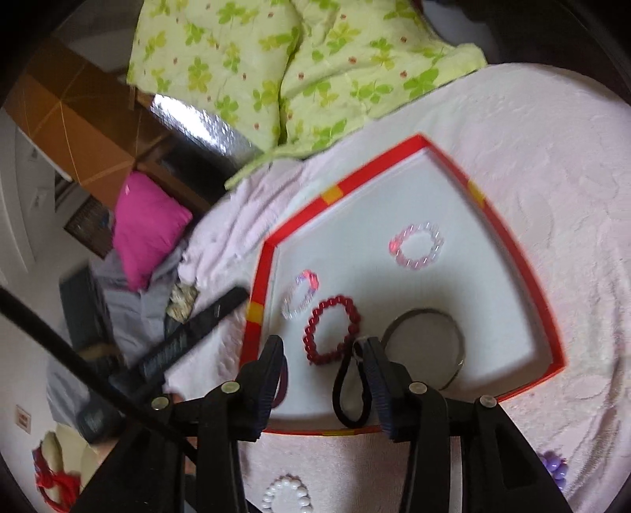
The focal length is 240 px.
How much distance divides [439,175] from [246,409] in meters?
0.251

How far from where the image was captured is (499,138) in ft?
0.592

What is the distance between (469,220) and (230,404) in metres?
0.201

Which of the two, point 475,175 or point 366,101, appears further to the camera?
point 366,101

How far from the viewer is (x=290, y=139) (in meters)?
0.691

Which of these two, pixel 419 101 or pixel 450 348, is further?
pixel 419 101

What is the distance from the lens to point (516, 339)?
106 millimetres

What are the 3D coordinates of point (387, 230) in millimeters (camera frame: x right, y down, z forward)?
(65, -46, 225)

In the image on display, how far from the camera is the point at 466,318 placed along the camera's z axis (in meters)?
0.136

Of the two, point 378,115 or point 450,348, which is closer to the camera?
point 450,348

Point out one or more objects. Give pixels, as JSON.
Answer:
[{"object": "black hair tie", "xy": [349, 394]}, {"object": "thin metal bangle", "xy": [426, 315]}, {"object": "white pearl bracelet", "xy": [285, 495]}, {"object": "dark red bead bracelet", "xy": [332, 329]}]

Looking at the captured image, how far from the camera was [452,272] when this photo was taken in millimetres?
159

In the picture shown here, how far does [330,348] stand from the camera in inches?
7.94

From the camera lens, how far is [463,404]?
0.231 ft

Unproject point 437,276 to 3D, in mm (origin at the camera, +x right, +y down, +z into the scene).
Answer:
(88, -1, 166)

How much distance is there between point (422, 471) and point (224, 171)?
3.668 feet

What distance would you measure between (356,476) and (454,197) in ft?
0.791

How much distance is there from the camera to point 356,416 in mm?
153
